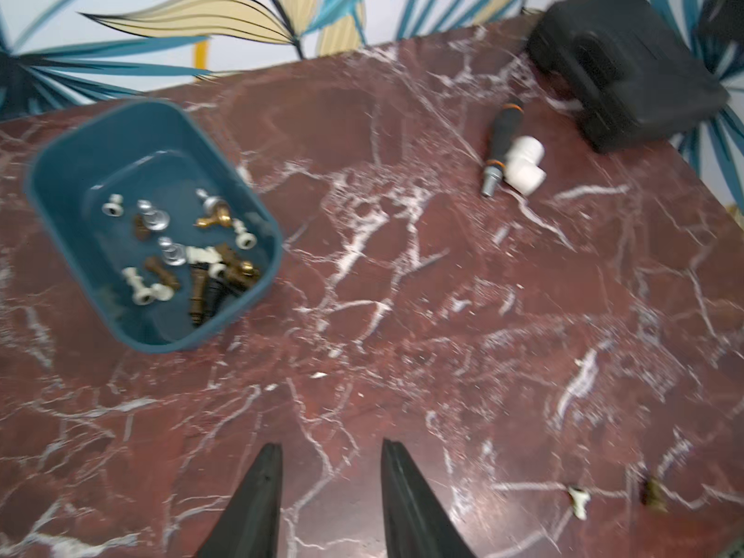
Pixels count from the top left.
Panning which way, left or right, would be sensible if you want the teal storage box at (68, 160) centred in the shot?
Left.

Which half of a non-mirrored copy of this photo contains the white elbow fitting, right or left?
Right.

